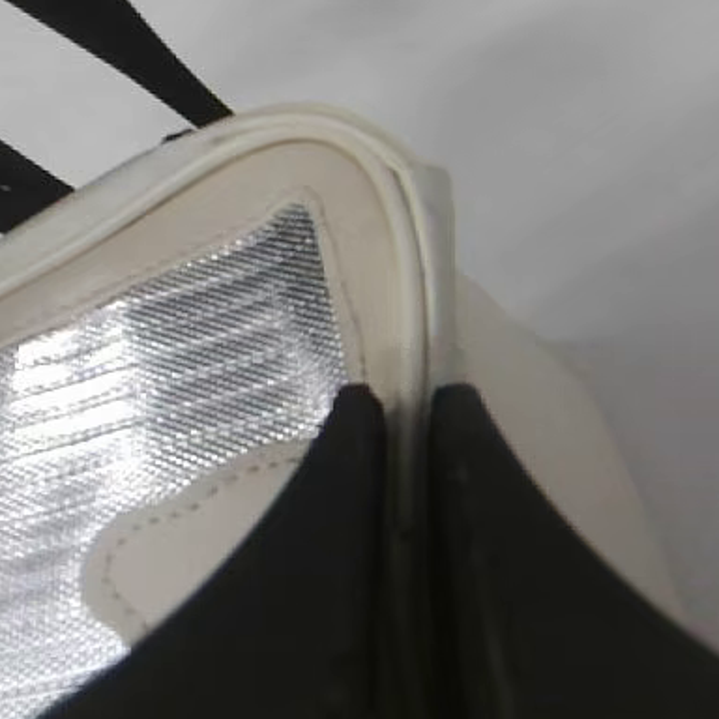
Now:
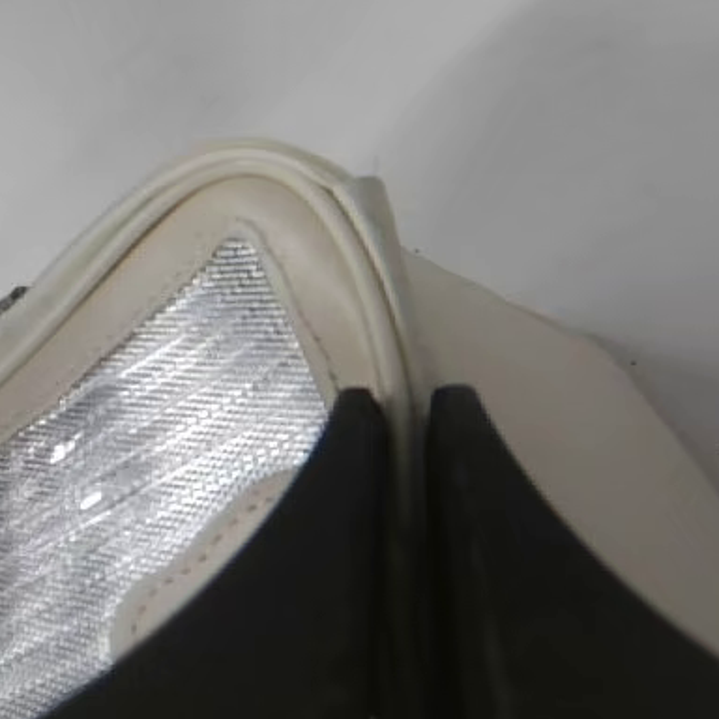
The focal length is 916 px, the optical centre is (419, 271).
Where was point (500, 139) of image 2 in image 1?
[434, 136]
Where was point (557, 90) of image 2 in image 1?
[494, 98]
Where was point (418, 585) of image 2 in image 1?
on the gripper
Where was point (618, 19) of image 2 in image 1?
[561, 41]
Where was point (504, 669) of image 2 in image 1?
on the gripper
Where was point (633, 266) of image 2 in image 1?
[541, 274]
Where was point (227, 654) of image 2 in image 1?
on the gripper
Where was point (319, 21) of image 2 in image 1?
out of view
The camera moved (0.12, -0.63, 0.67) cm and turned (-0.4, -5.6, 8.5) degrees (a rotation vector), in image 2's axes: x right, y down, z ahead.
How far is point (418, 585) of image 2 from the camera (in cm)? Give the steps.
Same point in image 1: it moves with the camera, so can't triangulate
Depth ≈ 10.0 cm
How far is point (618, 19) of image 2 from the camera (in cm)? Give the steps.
Same point in image 1: (561, 41)
Lens distortion: small
Corrected for the turn = (561, 41) rotated by (0.4, 5.6, -8.5) degrees = (617, 4)
Disparity in y = 4 − 19 = -15 px
Pixels from centre = 4 − 271 = -267 px
Depth = (focal length × move down − pixels from centre × move ahead) / disparity = (916 × (-0.63) − (-267) × 0.67) / (-15) = (-577.08 − (-178.89)) / (-15) = -398.19 / (-15) = 26.5 cm
